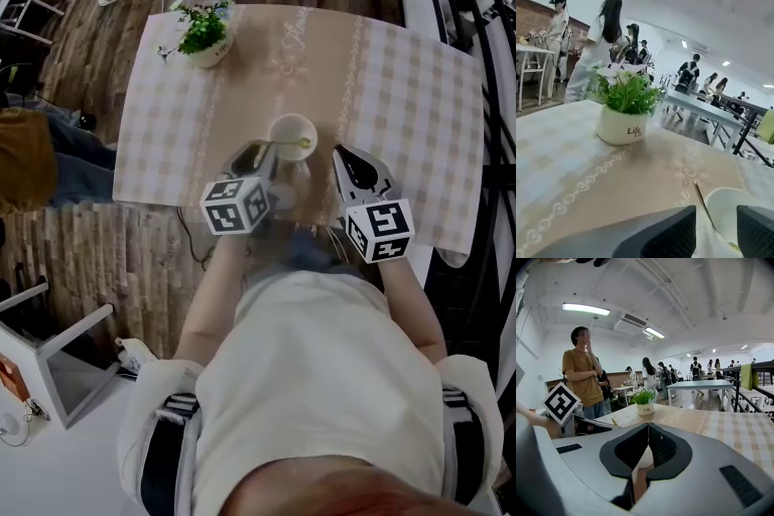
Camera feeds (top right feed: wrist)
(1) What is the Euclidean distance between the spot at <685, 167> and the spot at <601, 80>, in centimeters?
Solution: 25.3 centimeters
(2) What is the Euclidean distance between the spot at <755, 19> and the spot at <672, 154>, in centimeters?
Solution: 450.4 centimeters
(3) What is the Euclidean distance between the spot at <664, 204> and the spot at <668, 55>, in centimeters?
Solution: 531.8 centimeters
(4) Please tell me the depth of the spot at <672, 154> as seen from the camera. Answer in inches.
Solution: 14.0 inches
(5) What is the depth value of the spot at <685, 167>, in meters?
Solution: 0.316 meters
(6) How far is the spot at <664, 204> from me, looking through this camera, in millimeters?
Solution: 212 millimeters
